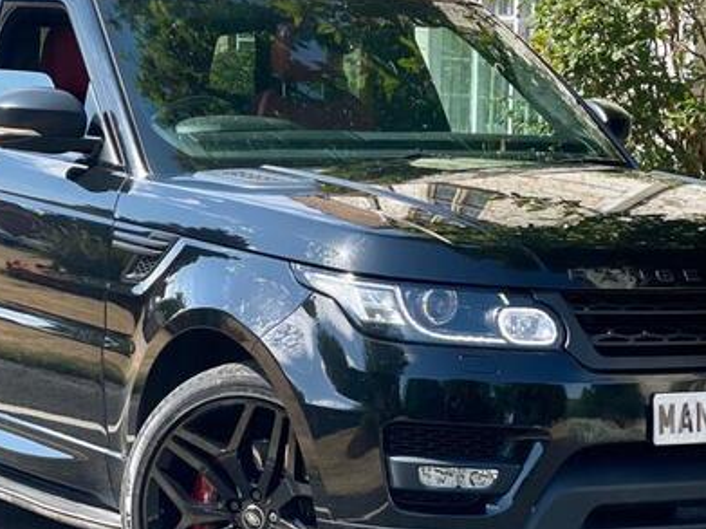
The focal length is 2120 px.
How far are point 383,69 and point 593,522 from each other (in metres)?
2.13

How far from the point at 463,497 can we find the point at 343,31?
2182 mm

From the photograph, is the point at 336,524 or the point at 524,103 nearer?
the point at 336,524

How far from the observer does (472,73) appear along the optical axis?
716 centimetres

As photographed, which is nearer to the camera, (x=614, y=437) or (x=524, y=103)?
(x=614, y=437)

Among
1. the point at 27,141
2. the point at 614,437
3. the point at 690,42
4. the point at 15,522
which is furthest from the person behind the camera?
the point at 690,42

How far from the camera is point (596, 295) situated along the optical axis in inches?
202

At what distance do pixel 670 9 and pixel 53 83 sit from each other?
670 cm

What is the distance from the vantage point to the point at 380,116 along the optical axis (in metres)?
6.55

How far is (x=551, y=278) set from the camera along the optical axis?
5085mm

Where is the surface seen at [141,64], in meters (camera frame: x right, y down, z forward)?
(-0.63, -0.60, 6.32)

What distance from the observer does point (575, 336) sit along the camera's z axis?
200 inches

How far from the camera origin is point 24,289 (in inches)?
248

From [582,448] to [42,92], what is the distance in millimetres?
2084

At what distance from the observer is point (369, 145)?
21.0 feet

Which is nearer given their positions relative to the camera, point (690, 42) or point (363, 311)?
point (363, 311)

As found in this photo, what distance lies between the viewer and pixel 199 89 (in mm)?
6333

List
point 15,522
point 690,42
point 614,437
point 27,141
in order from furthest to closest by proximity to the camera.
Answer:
point 690,42
point 15,522
point 27,141
point 614,437

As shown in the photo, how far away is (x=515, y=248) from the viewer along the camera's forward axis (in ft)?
16.9

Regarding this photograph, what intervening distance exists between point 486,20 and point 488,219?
216cm

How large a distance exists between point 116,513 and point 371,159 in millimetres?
1274

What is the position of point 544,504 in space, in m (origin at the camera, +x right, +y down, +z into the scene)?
(0.45, 0.56, 4.97)

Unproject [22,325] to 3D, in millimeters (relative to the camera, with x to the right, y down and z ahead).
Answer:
(-984, 183, 6305)
